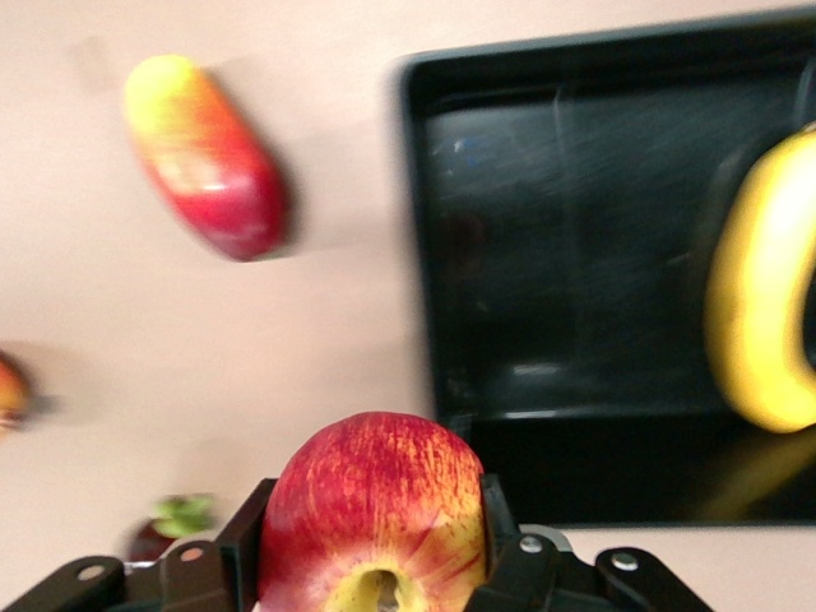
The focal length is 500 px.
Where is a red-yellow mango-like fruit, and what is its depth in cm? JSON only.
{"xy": [205, 153], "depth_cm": 26.9}
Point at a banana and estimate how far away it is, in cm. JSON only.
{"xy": [752, 320], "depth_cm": 28.4}
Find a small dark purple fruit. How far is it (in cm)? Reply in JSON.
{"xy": [172, 523], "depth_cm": 39.0}
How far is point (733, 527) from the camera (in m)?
0.255
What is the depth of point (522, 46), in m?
0.194
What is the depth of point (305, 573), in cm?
12.7
